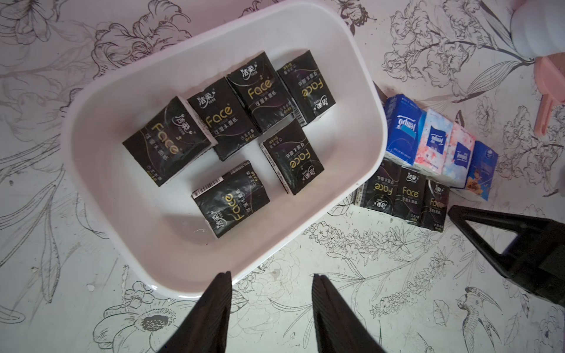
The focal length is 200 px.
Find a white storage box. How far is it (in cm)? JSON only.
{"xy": [364, 101], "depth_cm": 19.7}
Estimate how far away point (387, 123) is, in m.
0.251
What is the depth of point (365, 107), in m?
0.200
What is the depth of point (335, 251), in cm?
25.3
